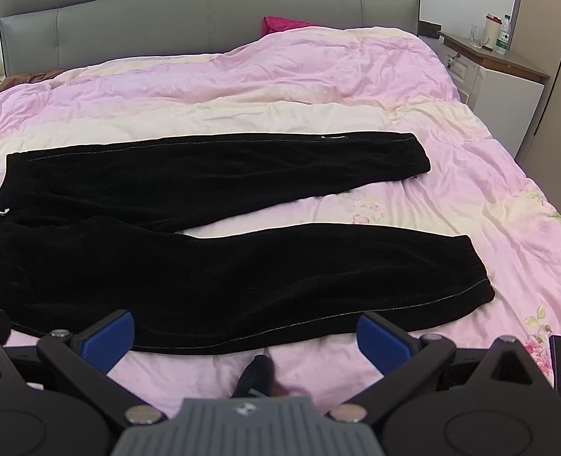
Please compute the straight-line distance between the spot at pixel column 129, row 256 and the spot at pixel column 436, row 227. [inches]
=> 20.9 inches.
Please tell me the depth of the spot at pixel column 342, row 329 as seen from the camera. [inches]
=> 17.2 inches.
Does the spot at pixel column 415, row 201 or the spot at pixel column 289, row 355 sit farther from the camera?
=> The spot at pixel column 415, row 201.
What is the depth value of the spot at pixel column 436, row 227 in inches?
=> 23.8 inches.
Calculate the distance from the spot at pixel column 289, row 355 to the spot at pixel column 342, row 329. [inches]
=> 3.0 inches.
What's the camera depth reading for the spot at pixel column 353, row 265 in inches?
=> 20.1 inches.
